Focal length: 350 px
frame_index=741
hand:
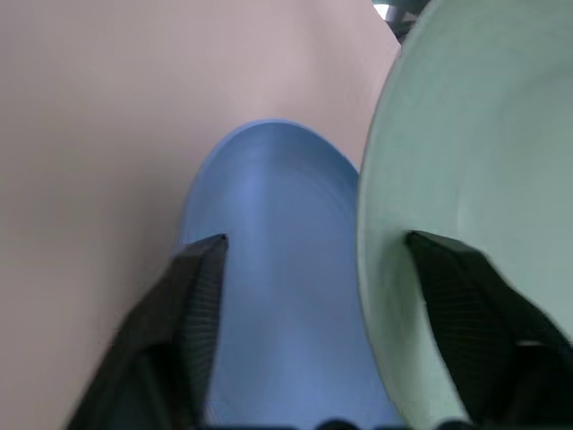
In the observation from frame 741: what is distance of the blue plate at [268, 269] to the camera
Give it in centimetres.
About 17.8 cm.
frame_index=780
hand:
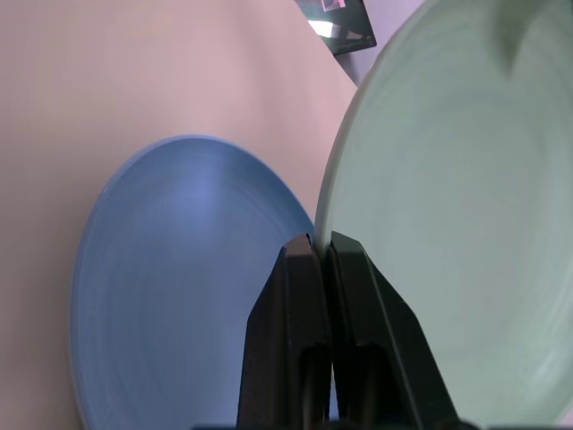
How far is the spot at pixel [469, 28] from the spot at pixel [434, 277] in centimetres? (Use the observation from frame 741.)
About 7.9 cm.
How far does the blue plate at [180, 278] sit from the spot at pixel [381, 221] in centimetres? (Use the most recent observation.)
About 10.8 cm.
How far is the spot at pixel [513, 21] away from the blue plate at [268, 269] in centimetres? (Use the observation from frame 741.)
About 13.8 cm.
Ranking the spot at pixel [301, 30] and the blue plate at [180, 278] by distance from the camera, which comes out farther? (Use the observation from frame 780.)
The spot at pixel [301, 30].
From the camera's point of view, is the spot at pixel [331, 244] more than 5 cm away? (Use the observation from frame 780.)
Yes.
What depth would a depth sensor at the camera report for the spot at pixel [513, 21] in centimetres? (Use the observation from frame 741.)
About 11.4 cm.
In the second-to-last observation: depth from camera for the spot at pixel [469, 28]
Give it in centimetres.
About 10.8 cm.
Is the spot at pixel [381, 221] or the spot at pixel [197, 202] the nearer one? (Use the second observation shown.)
The spot at pixel [381, 221].
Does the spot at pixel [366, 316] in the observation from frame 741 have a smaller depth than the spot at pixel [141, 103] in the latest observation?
Yes.
